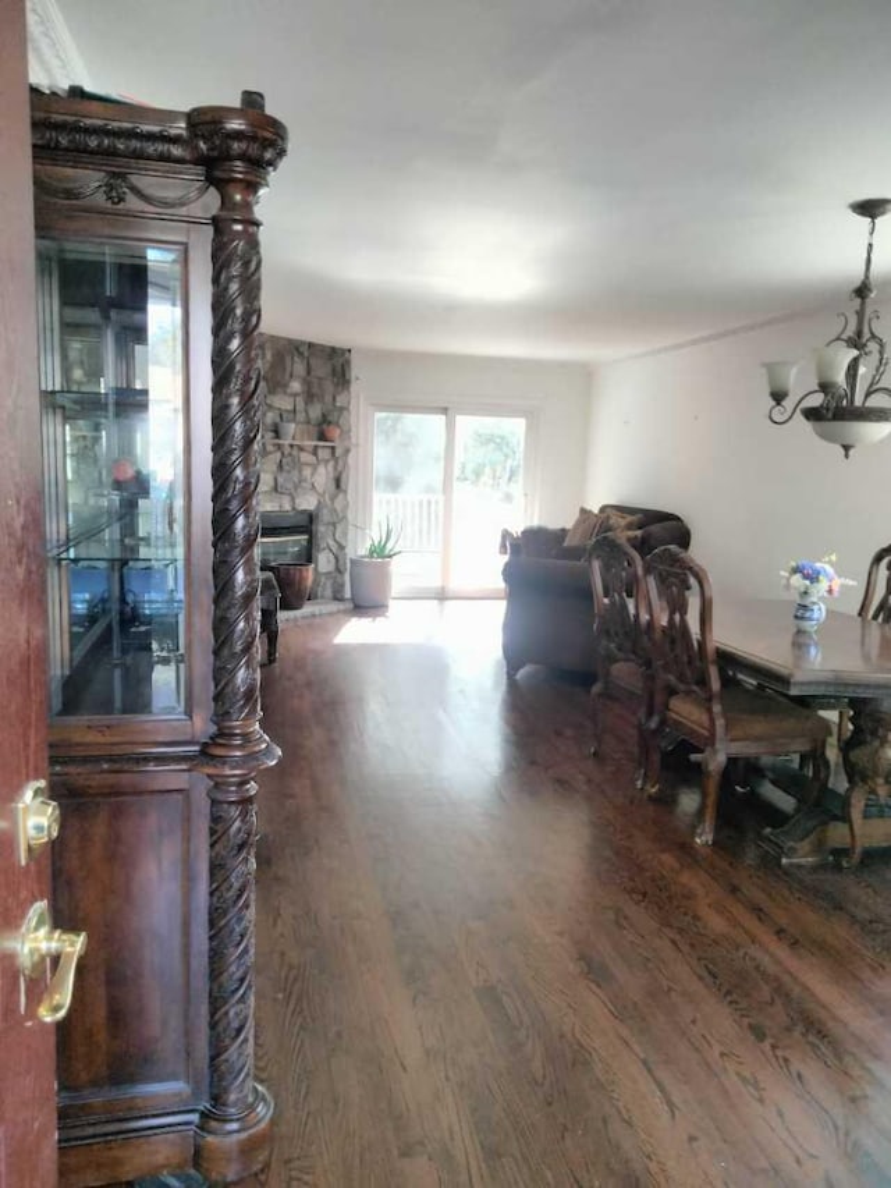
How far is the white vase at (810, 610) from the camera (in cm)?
344.9
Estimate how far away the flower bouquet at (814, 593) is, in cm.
342.2
